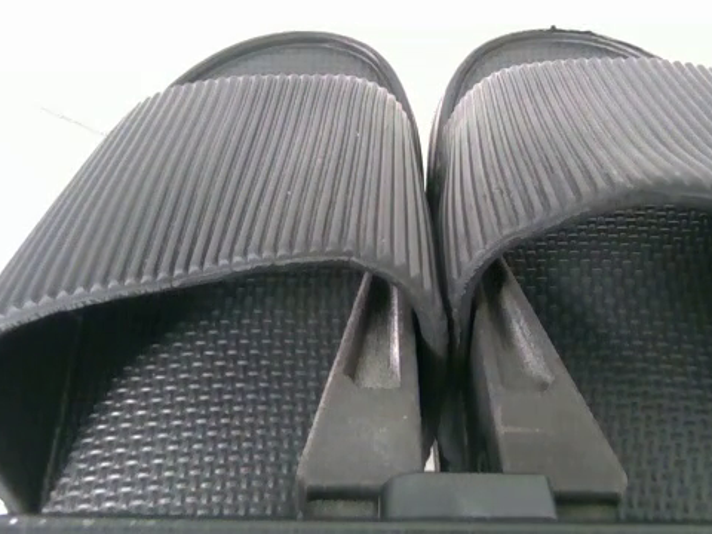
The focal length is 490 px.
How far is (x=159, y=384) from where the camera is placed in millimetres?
165

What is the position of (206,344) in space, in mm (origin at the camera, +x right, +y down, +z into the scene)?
(-51, 27, 170)

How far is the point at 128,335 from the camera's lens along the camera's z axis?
173mm

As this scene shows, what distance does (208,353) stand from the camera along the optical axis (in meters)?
0.168

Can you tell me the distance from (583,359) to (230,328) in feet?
0.390

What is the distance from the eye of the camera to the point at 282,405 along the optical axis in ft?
0.515

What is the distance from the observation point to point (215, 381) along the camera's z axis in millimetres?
164

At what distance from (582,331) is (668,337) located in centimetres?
2.8

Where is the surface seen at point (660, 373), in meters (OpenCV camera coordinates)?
(0.099, 0.034, 0.147)

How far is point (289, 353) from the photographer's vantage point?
164 mm

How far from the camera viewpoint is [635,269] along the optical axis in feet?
0.516

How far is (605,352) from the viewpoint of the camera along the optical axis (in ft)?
0.497

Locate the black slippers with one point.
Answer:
(269, 193)
